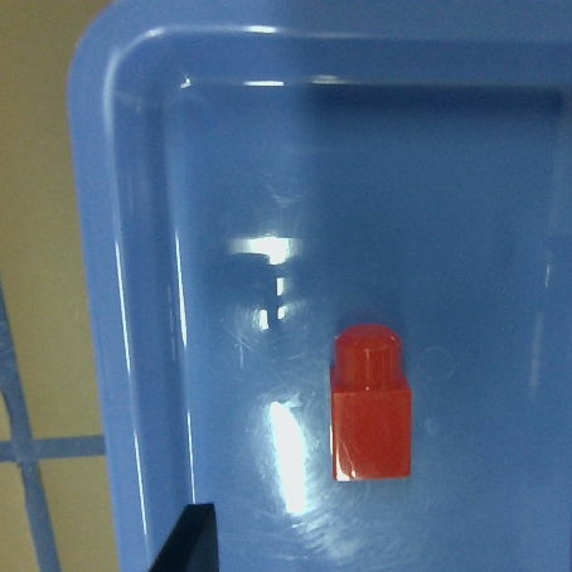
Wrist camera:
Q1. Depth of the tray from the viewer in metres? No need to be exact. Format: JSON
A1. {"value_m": 0.23}

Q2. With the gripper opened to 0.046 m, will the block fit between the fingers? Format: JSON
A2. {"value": true}

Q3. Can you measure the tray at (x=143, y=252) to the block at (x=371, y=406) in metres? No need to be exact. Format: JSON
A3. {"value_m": 0.11}

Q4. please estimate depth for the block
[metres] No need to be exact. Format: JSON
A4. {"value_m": 0.23}

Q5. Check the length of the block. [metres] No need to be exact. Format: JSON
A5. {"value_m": 0.06}

